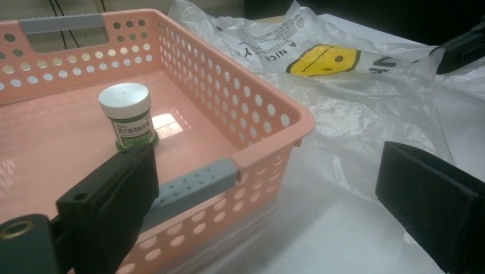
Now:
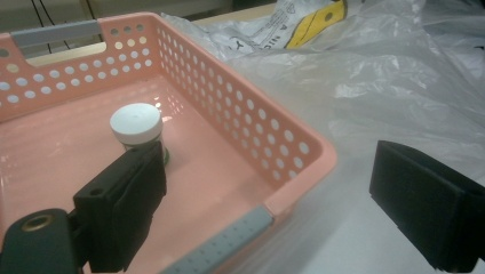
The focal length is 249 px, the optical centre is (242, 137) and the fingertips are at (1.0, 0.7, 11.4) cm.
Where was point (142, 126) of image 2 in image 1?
[130, 100]
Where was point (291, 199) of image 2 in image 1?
[260, 155]
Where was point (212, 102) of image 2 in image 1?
[204, 89]
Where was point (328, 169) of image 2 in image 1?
[304, 132]
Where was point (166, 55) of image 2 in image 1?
[165, 49]
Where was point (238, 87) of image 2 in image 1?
[226, 67]
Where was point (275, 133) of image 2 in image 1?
[258, 109]
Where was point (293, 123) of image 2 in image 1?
[275, 96]
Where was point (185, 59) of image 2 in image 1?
[181, 50]
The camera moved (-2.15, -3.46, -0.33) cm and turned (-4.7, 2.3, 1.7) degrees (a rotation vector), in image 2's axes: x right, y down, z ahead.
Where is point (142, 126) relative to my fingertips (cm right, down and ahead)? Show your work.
Match in image 1: (130, 100)
Lens distortion: small
With the camera's turn undone = (130, 100) rotated by (4.7, -2.3, -1.7) degrees = (114, 82)
Parallax in y = 82 − 126 = -44 px
Pixels from centre = 82 − 137 = -55 px
Depth = (focal length × move down − pixels from centre × move ahead) / parallax = (249 × (-3.46) − (-55) × (-0.33)) / (-44) = (-861.54 − 18.15) / (-44) = -879.69 / (-44) = 20.0 cm
Right of the camera = (x − centre x) × depth / focal length = (142 − 242) × 20.0 / 249 = -8.0 cm
Down from the camera = (y − centre y) × depth / focal length = (126 − 137) × 20.0 / 249 = -0.9 cm
From the fingertips = (right, down, depth) − fingertips = (-8.0, -0.9, 20.0) − (1.0, 0.7, 11.4) = (-9.0, -1.6, 8.6) cm
If I closed now, would that point be between the fingertips? no
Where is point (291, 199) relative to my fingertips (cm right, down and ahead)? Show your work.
Match in image 1: (260, 155)
Lens distortion: small
With the camera's turn undone = (260, 155) rotated by (4.7, -2.3, -1.7) degrees = (250, 134)
Parallax in y = 134 − 199 = -65 px
Pixels from centre = 134 − 137 = -3 px
Depth = (focal length × move down − pixels from centre × move ahead) / parallax = (249 × (-3.46) − (-3) × (-0.33)) / (-65) = (-861.54 − 0.99) / (-65) = -862.53 / (-65) = 13.3 cm
Right of the camera = (x − centre x) × depth / focal length = (291 − 242) × 13.3 / 249 = 2.6 cm
Down from the camera = (y − centre y) × depth / focal length = (199 − 137) × 13.3 / 249 = 3.3 cm
From the fingertips = (right, down, depth) − fingertips = (2.6, 3.3, 13.3) − (1.0, 0.7, 11.4) = (1.6, 2.6, 1.9) cm
If I closed now, would that point be between the fingertips? no
